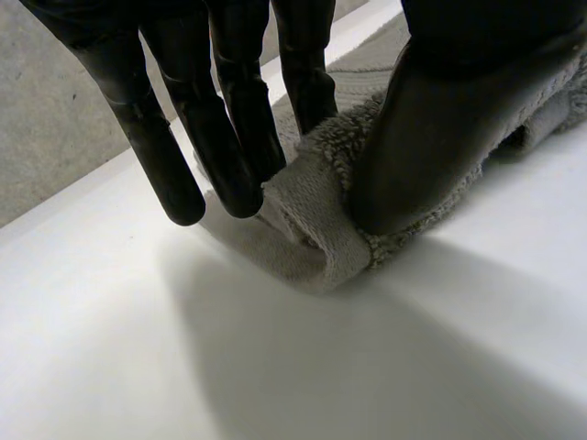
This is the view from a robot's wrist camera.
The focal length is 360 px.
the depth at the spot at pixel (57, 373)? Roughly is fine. 246 millimetres
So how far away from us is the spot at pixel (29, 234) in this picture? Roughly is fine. 451 millimetres
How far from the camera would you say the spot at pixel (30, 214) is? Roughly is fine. 505 millimetres
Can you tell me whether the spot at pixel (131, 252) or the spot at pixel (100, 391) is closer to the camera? the spot at pixel (100, 391)
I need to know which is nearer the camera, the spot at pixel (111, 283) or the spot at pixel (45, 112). the spot at pixel (111, 283)
